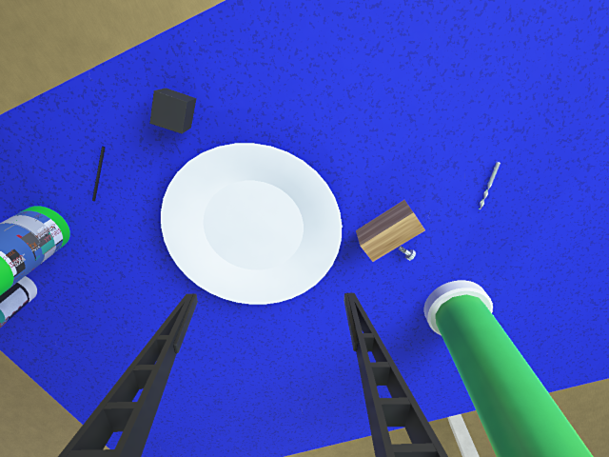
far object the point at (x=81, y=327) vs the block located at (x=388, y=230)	the point at (x=81, y=327)
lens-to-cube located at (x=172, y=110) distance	34.2 cm
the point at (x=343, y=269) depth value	46.8 cm
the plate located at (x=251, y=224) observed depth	43.2 cm
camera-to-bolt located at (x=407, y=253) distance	44.4 cm
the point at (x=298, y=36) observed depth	34.2 cm
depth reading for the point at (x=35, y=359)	54.6 cm
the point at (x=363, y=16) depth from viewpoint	33.4 cm
